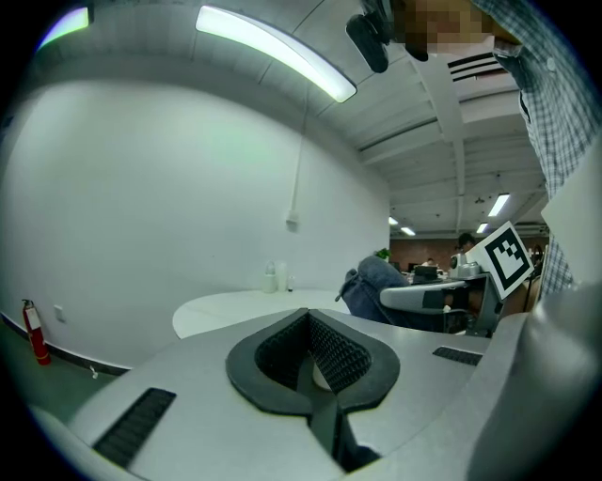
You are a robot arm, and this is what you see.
The nearer to the camera, of the spot at pixel x=293, y=150 and the spot at pixel x=199, y=267, is the spot at pixel x=199, y=267.
Taking depth into account, the spot at pixel x=266, y=118 and the spot at pixel x=293, y=150 are 38.3 centimeters apart.
The spot at pixel x=239, y=265 and the spot at pixel x=373, y=337 sit about 95.8 centimeters from each other.
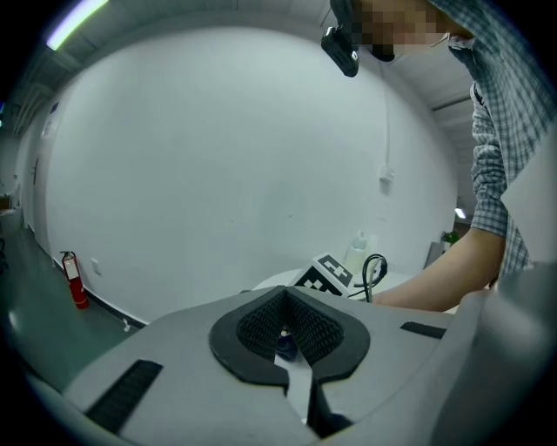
Taking depth into account, the spot at pixel x=252, y=285 and the spot at pixel x=300, y=249 are 28.5 centimeters apart.
The spot at pixel x=326, y=159 and the spot at pixel x=332, y=192 sit about 15.4 centimeters from each other.
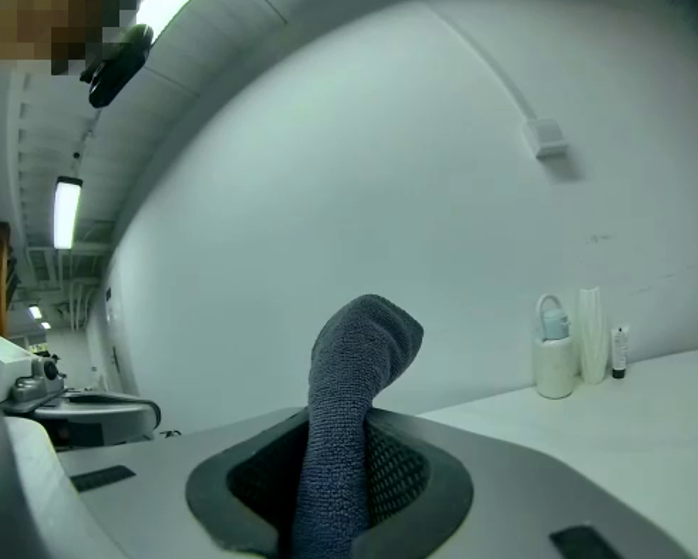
Taking depth into account, the spot at pixel x=417, y=410 and the spot at pixel x=371, y=154 are 71.5 centimeters apart.
The spot at pixel x=314, y=144 and the spot at pixel x=431, y=214 sit about 44.0 centimeters from each other.
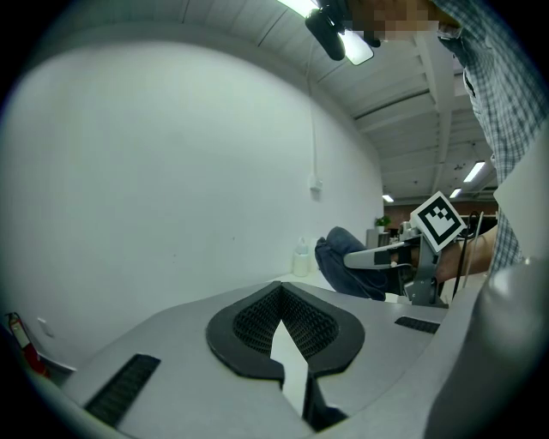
Taking depth into account, the spot at pixel x=392, y=215 and the spot at pixel x=310, y=260 are 501.6 centimeters apart.
The spot at pixel x=273, y=141 and the spot at pixel x=332, y=268 sit about 73.5 centimeters from each other.
